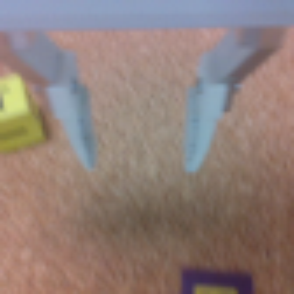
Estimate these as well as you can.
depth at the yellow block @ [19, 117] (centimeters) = 24.5
